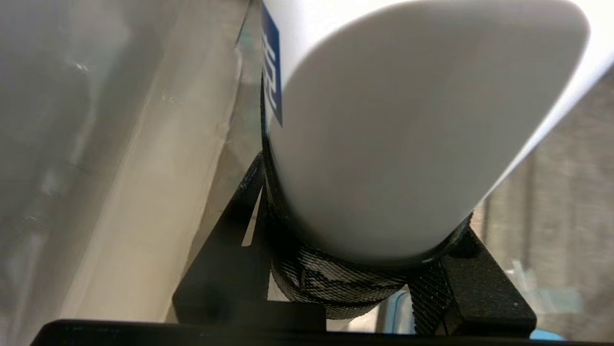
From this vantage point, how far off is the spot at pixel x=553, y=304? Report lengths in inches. 16.2
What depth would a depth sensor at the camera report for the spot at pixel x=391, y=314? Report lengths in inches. 13.7
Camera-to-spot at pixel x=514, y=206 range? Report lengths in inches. 16.5
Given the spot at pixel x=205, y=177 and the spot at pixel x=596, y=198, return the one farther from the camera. spot at pixel x=596, y=198
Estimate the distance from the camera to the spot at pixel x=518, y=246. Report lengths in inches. 16.5
